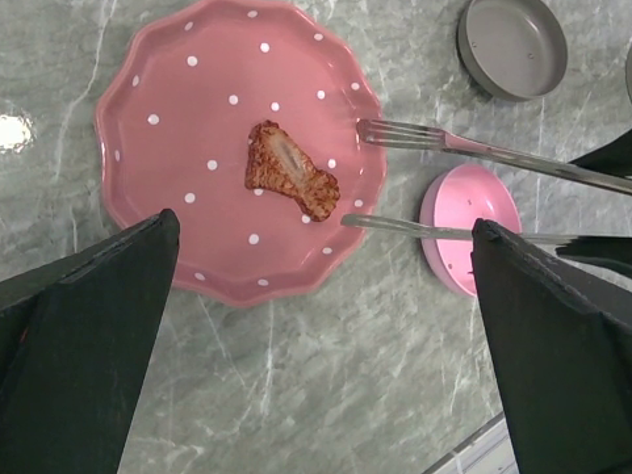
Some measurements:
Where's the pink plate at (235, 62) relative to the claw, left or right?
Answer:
Left, that's it.
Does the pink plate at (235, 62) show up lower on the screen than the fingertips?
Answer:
No.
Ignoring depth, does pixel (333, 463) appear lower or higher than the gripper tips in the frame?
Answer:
In the frame, pixel (333, 463) appears lower than the gripper tips.
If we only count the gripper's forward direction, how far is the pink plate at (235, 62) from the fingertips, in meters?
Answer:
0.184 m ahead.
